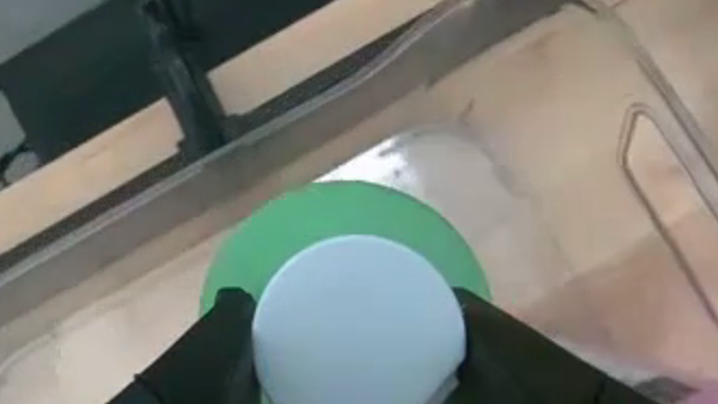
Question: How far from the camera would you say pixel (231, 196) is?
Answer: Approximately 0.264 meters

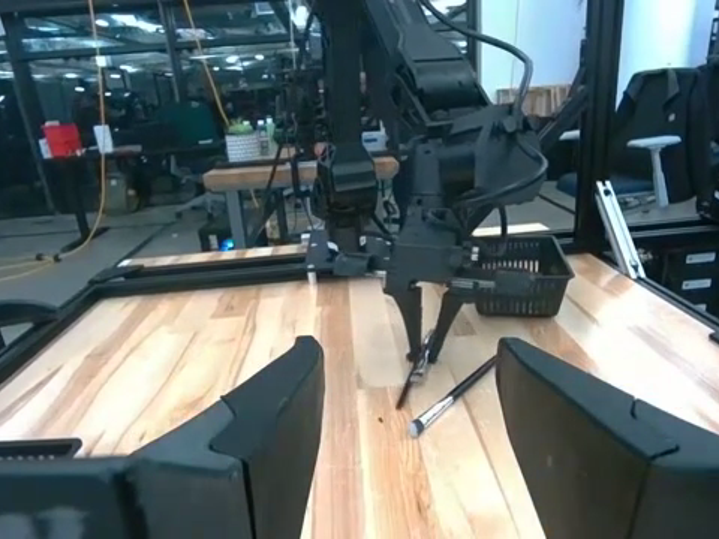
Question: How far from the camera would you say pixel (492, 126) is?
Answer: Approximately 0.375 meters

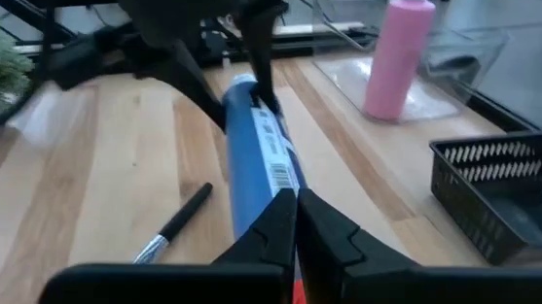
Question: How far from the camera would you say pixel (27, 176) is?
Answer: Approximately 0.310 meters

